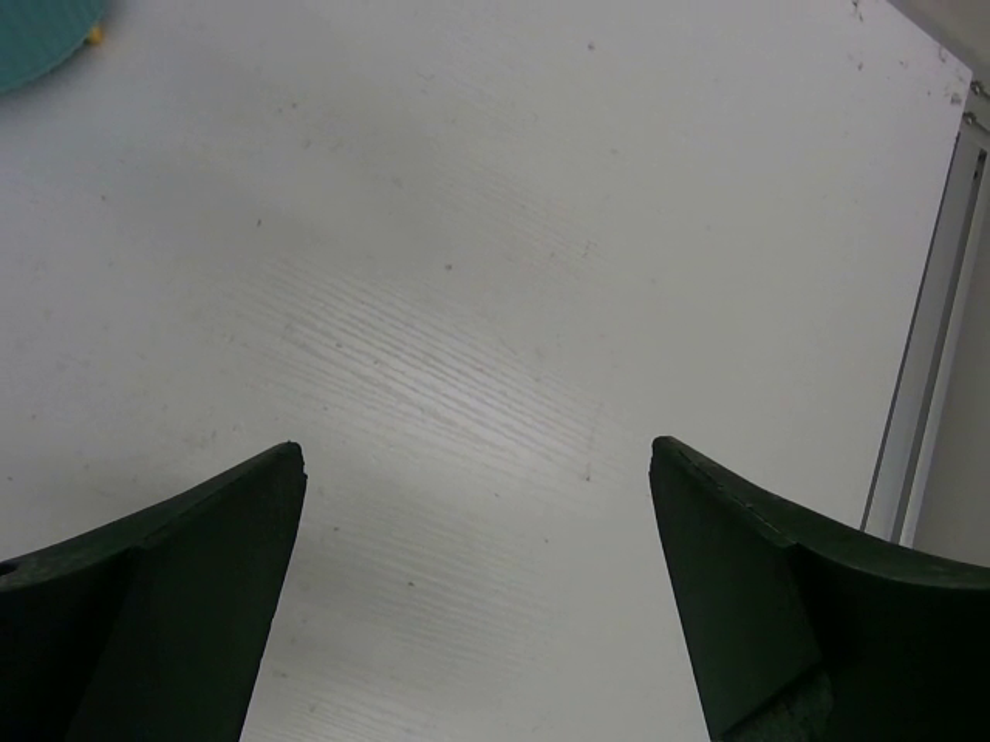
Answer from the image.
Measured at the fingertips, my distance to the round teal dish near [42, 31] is 0.221 m.
